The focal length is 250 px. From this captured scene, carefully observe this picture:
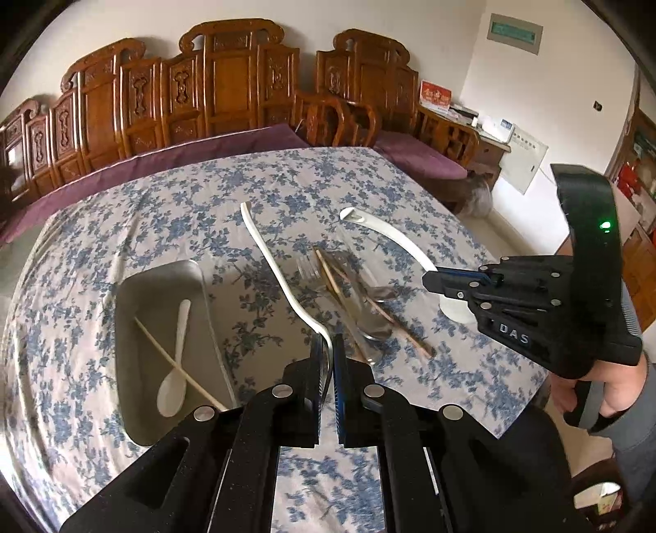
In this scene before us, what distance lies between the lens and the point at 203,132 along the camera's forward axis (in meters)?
0.976

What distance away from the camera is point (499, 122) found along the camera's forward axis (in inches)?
47.40

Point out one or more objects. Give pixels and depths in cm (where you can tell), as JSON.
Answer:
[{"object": "pale floor", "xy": [513, 242], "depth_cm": 146.3}, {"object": "grey tray", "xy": [135, 287], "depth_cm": 25.6}, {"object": "small white spoon", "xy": [176, 357], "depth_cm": 24.4}, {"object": "long white ladle-like spoon", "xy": [277, 272]}]

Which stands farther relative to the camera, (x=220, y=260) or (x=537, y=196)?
(x=537, y=196)

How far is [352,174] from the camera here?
1.948ft

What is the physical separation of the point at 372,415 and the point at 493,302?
4.50 inches

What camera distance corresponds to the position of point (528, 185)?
123.6 cm

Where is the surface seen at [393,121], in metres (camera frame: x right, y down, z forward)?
(0.414, -0.991, 1.326)

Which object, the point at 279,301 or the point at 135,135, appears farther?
the point at 135,135

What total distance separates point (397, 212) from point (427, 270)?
338 mm

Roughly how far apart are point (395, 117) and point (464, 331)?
1489 millimetres

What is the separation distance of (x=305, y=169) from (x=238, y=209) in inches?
8.96

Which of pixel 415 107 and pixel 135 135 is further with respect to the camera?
pixel 415 107

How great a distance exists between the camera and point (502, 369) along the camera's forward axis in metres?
0.294

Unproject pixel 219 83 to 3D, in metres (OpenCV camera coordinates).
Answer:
(-0.517, -0.939, 0.856)

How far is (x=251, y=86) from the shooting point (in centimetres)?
93.1

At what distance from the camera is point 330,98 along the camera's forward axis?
0.745 meters

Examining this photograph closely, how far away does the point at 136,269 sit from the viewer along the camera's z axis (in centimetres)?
32.0
